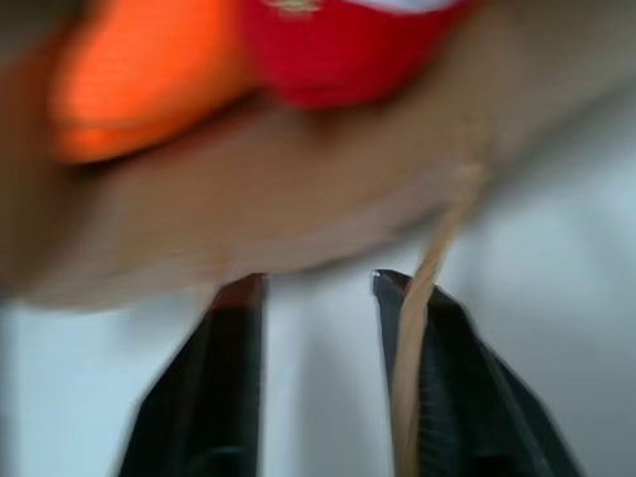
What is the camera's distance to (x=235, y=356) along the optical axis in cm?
6.9

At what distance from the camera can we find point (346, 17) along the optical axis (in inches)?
4.59

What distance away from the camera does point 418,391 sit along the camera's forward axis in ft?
0.23

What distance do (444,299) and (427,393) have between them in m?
0.01

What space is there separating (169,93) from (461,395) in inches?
4.92

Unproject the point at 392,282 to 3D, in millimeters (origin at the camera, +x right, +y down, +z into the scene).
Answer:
(12, 7, 83)

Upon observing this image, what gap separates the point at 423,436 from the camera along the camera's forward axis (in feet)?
0.22

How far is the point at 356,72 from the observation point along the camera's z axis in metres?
0.12

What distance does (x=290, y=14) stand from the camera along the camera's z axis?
0.12 meters

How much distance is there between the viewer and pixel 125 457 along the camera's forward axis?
0.193ft

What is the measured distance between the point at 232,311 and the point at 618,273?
0.288 feet

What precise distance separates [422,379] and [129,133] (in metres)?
0.12

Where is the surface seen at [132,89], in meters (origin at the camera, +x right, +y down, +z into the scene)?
(-0.055, -0.044, 0.148)

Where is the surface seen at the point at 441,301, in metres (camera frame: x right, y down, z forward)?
(0.017, 0.009, 0.073)

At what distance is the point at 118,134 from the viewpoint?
0.501 ft

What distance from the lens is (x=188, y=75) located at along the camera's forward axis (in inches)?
5.89

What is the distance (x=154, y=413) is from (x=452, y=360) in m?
0.04

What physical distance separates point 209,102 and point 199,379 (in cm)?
10.5
